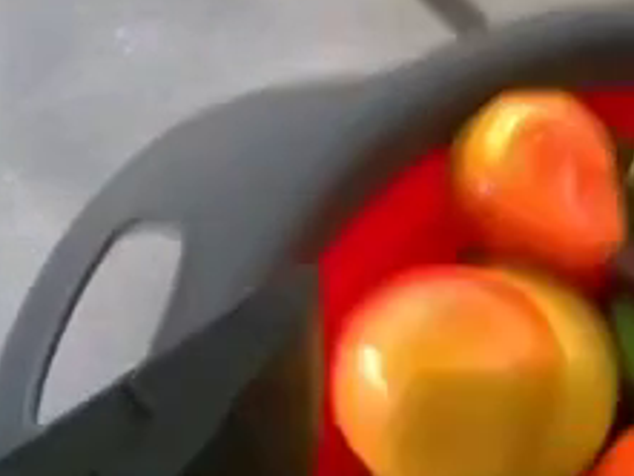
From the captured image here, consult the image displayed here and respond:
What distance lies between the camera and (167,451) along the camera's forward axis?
0.220 ft

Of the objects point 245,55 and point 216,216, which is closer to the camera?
point 216,216

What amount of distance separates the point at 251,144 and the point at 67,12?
4.842 feet

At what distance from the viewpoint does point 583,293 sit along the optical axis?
0.161 meters

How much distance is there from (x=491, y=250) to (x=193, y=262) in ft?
0.177

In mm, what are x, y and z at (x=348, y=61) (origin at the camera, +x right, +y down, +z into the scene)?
(54, -290, 1513)

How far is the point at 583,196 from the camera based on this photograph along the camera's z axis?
155 mm

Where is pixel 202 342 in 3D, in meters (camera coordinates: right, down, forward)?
(-0.010, 0.009, 0.087)

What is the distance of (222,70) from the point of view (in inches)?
58.61

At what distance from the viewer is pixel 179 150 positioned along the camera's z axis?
0.146m

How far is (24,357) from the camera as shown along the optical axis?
130 mm

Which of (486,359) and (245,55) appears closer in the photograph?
(486,359)

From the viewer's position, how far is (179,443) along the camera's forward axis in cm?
6.8

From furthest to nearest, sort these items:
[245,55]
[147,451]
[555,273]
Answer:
[245,55]
[555,273]
[147,451]

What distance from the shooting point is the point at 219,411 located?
2.88 inches

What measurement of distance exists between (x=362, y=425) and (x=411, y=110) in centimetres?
5.3

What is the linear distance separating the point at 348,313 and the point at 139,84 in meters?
1.357

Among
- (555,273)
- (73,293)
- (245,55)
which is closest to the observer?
(73,293)

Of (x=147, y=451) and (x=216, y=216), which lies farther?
(x=216, y=216)

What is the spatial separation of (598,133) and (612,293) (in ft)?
0.094

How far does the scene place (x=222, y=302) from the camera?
133mm

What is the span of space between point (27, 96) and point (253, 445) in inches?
57.05

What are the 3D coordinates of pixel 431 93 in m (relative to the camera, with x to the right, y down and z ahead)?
(0.020, -0.025, 0.158)
